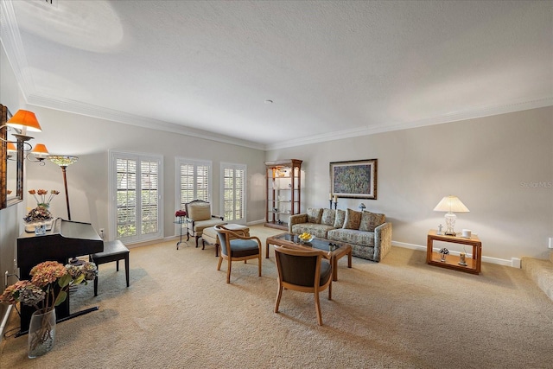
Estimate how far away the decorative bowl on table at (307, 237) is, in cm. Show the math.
Endpoints: (297, 237), (314, 237)
True size ≈ 27.2 cm
Size in pixels = 314 - 297 = 17 px
Focal length ≈ 210 px
Depth = focal length × true size / size in pixels = 210 × 27.2 / 17 = 336.0 cm
